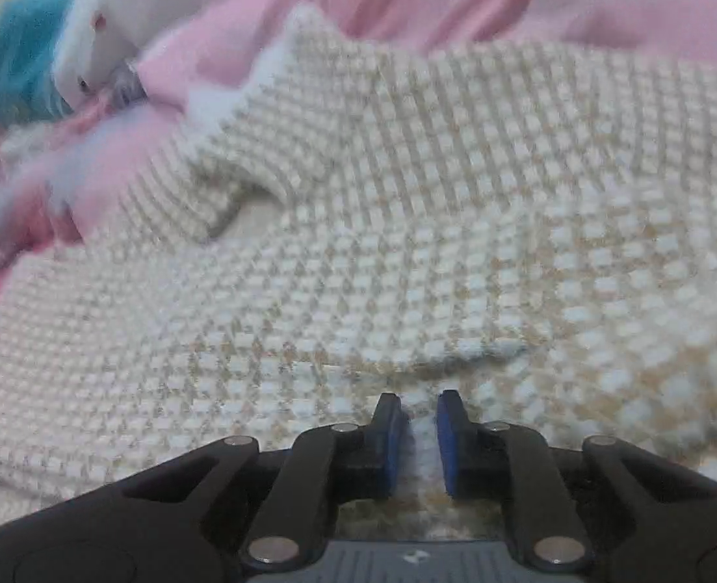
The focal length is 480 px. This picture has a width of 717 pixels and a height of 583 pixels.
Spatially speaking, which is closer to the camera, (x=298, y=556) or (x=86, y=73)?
(x=298, y=556)

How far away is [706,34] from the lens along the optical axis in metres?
0.185

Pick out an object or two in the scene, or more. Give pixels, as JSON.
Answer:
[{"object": "jacket", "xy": [441, 233]}]

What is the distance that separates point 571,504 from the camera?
6.4 centimetres

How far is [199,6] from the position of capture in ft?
1.443

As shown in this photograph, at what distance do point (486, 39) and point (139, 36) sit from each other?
42.4 cm

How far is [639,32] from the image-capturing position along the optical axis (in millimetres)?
204

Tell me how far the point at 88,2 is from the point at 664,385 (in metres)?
0.695

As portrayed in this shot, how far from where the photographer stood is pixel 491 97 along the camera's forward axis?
0.212 meters

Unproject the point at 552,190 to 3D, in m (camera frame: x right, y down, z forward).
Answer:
(0.081, -0.044, 0.191)

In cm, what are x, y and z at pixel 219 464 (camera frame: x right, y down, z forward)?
(-2.6, 3.1, 8.1)

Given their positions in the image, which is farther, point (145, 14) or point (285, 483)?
point (145, 14)

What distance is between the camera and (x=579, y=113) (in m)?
0.197

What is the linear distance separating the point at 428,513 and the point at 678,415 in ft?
0.228

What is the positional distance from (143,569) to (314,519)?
0.026 metres

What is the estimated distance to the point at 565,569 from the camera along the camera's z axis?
0.161 ft

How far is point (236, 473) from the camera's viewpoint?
0.079 m

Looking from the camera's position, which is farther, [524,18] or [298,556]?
[524,18]
